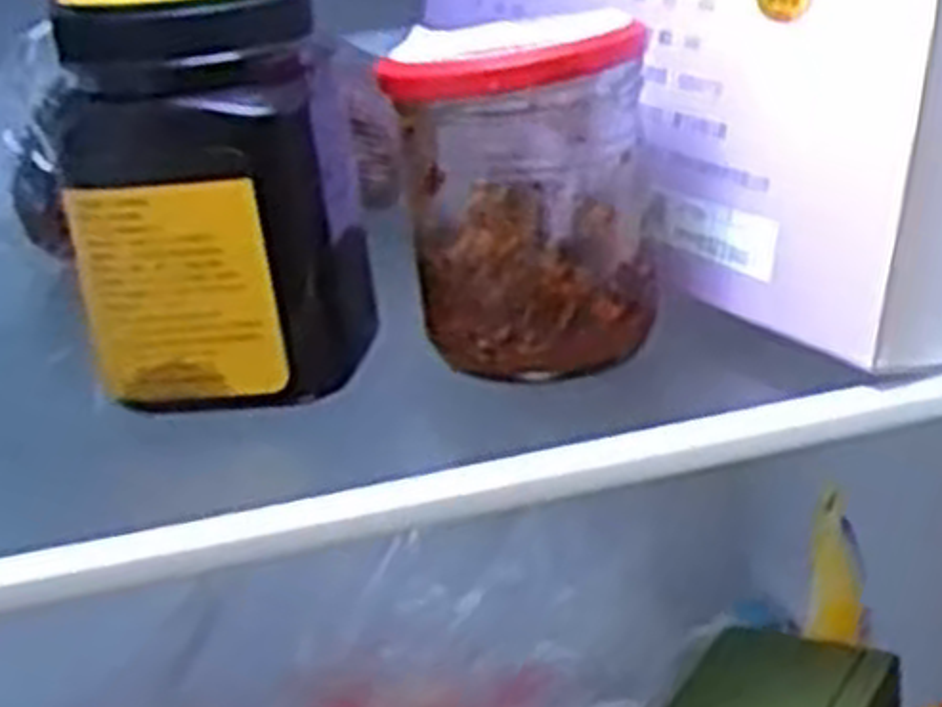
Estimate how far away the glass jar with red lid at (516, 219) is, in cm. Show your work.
Opposite edges: (523, 19), (521, 382)
True size ≈ 9.8 cm
Apparent size = √((523 - 521)² + (382 - 19)²) = 363 px
Focal length ≈ 1500 px
Distance from the camera = focal length × true size / apparent size = 1500 × 9.8 / 363 = 40.5 cm
